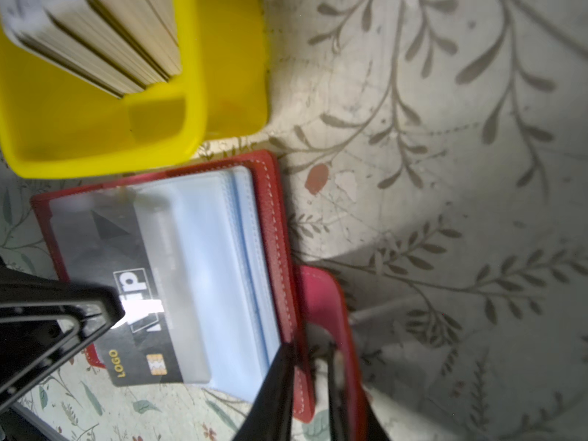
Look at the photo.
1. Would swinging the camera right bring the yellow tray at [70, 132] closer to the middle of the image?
no
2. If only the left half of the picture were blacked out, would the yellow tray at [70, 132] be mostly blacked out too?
yes
